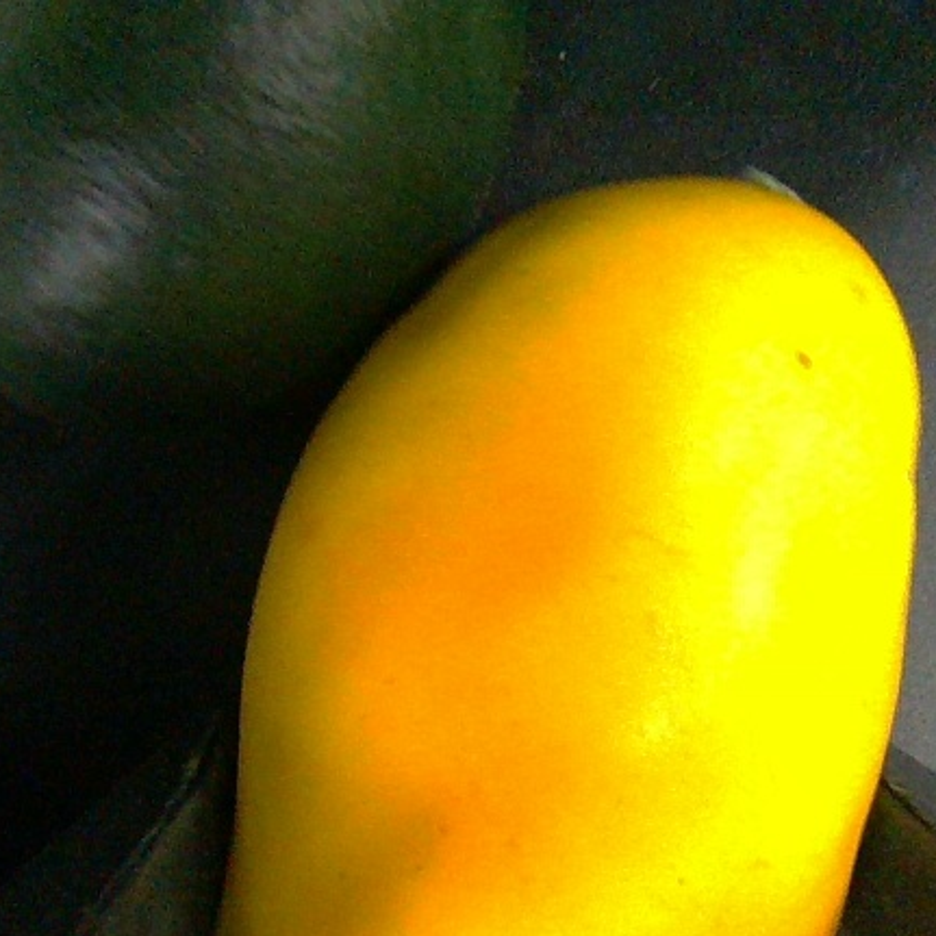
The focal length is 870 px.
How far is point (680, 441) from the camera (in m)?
0.068
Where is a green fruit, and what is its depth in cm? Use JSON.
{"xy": [198, 196], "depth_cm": 7.9}
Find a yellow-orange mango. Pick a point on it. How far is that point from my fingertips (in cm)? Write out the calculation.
Where the fingertips would meet: at (501, 726), depth ≈ 10.0 cm
Yellow-orange mango: at (578, 630), depth ≈ 6.7 cm
Forward = object depth − fingertip depth = 6.7 − 10.0 = -3.3 cm
Right of the fingertips ≈ 0.3 cm
Down from the fingertips ≈ -1.5 cm
Distance = √(forward² + right² + down²) = √((-3.3)² + 0.3² + (-1.5)²) = 3.6 cm
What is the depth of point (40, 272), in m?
0.084
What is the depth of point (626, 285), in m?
0.072
